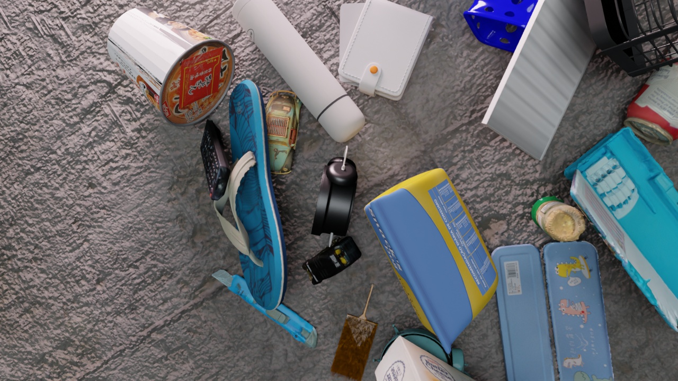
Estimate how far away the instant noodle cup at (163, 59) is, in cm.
62.7
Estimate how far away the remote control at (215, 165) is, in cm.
61.0
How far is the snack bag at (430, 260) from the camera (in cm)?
53.1
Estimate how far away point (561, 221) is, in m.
0.535
